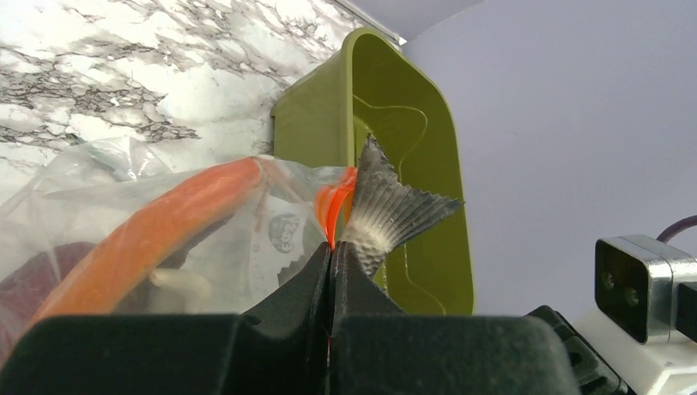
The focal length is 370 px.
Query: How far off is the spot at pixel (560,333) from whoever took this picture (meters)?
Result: About 0.175 meters.
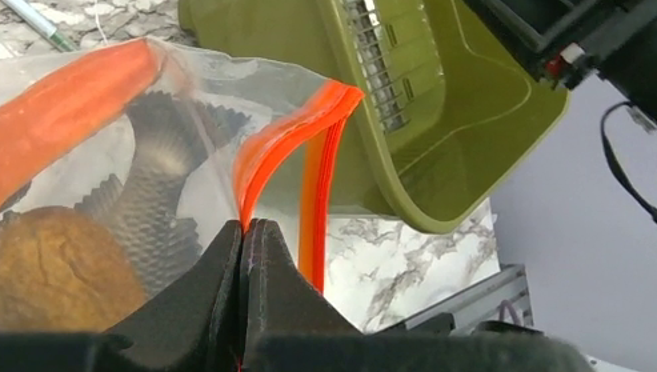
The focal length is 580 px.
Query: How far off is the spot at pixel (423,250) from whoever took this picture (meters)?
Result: About 0.699 meters.
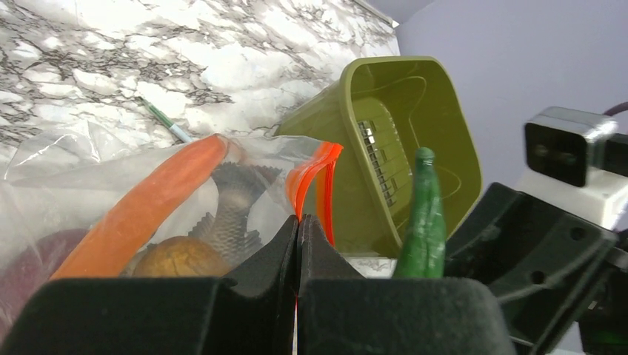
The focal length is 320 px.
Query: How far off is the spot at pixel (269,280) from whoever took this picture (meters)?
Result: About 0.076 meters.
